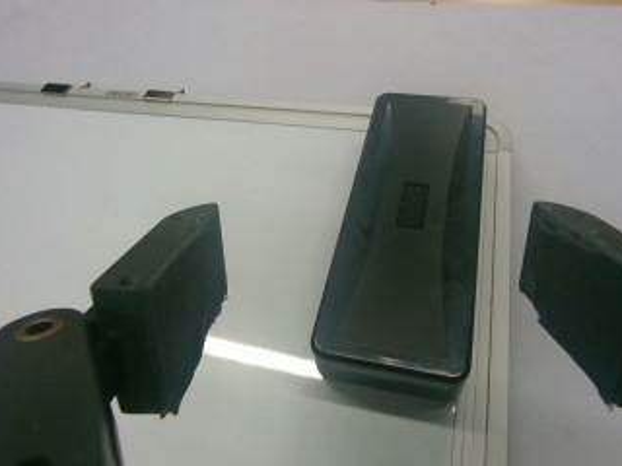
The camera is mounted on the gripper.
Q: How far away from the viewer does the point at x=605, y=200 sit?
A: 18.6 centimeters from the camera.
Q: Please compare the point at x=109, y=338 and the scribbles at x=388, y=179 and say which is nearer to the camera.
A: I can't spot any scribbles.
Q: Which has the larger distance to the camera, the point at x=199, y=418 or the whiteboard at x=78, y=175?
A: The whiteboard at x=78, y=175, I'd say.
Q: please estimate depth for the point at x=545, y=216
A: About 8.8 centimeters.
